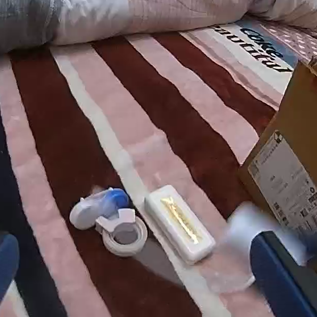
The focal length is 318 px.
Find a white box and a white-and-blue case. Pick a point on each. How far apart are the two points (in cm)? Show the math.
White box: at (178, 223), depth ≈ 30.3 cm
White-and-blue case: at (98, 205), depth ≈ 29.6 cm
Offset in the image plane ≈ 8.0 cm
Depth offset = 30.3 − 29.6 = 0.7 cm
Distance = √(offset in the image plane² + depth offset²) = √(8.0² + 0.7²) = 8.0 cm
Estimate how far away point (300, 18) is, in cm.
84.8
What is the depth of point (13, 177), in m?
0.325
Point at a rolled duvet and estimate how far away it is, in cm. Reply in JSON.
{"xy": [6, 3], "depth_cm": 43.9}
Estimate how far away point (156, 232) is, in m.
0.310
